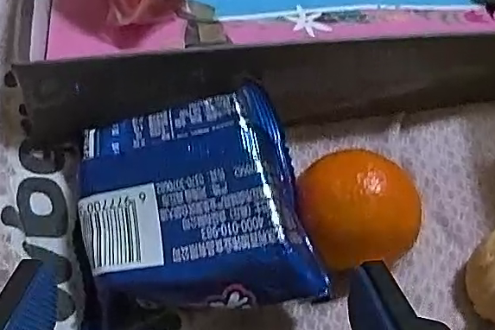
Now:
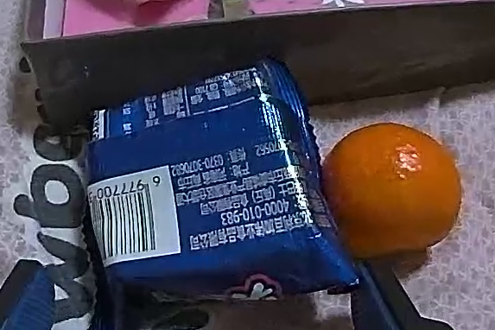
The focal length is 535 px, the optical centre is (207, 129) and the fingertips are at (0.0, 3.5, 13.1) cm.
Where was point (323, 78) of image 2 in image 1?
[292, 101]
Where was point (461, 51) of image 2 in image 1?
[424, 79]
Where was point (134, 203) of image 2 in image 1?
[122, 218]
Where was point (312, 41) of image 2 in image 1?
[283, 67]
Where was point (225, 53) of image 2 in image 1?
[204, 76]
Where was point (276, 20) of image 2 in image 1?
[252, 49]
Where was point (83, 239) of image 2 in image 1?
[70, 249]
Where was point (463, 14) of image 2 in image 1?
[427, 45]
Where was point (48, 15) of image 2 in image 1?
[35, 35]
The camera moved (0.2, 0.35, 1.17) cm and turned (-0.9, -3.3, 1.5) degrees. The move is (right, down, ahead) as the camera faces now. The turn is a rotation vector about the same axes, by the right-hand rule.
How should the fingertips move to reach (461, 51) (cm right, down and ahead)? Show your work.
Same point in image 1: (424, 79)
Lens distortion: too large to triangulate
Depth ≈ 16.0 cm
Right of the camera ≈ 8.3 cm
Down from the camera ≈ -2.6 cm
Offset = (right, down, depth) - fingertips = (8.3, -2.6, 16.0) - (0.0, 3.5, 13.1) = (8.3, -6.1, 2.9) cm
Would closing now pinch that exact spot? no
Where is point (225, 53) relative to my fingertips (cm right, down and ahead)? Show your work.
Same point in image 1: (204, 76)
Lens distortion: too large to triangulate
Depth ≈ 14.8 cm
Right of the camera = (x - centre x) × depth / focal length = (225 - 207) × 14.8 / 535 = 0.5 cm
Down from the camera = (y - centre y) × depth / focal length = (53 - 129) × 14.8 / 535 = -2.1 cm
Offset = (right, down, depth) - fingertips = (0.5, -2.1, 14.8) - (0.0, 3.5, 13.1) = (0.5, -5.6, 1.7) cm
Would closing now pinch that exact spot? no
